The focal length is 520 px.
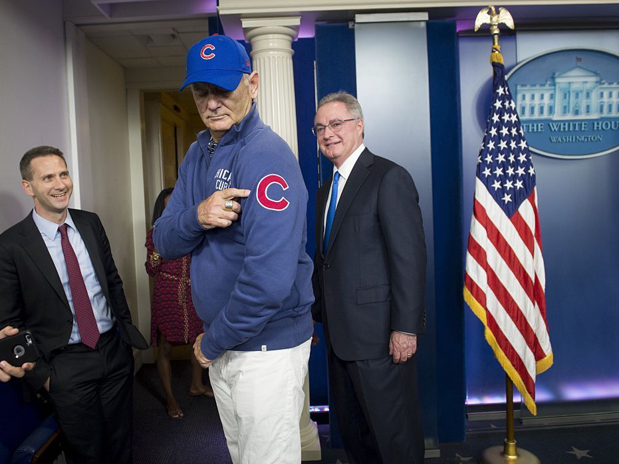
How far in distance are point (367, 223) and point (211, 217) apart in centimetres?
109

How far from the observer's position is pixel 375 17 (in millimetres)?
2868

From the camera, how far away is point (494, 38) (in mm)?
2614

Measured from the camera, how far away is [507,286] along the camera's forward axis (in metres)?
2.68

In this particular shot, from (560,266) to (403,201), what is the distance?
1665mm

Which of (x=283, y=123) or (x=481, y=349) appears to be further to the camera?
(x=481, y=349)

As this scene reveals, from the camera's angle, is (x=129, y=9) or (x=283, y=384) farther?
(x=129, y=9)

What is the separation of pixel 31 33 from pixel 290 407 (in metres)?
2.78

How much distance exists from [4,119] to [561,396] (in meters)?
3.61

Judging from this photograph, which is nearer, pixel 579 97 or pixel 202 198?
pixel 202 198

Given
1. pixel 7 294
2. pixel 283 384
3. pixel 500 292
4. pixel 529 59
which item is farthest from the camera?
pixel 529 59

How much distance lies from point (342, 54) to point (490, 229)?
1.28 meters

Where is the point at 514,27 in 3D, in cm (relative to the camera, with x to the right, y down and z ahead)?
(127, -127, 318)

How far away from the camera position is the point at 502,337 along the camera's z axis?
2688 mm

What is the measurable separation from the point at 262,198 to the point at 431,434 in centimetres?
225

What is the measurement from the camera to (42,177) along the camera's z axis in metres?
2.19

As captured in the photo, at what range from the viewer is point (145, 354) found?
4.96m

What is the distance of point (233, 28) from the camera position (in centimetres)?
301

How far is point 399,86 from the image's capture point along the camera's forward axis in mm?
2894

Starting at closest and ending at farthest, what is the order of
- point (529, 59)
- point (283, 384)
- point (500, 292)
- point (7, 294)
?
point (283, 384) → point (7, 294) → point (500, 292) → point (529, 59)

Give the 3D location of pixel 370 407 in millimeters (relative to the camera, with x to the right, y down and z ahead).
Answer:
(264, 757, 2216)

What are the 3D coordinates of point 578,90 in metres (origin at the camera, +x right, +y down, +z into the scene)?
(1.69, -0.89, 3.23)

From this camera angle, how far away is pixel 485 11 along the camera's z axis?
8.40 ft
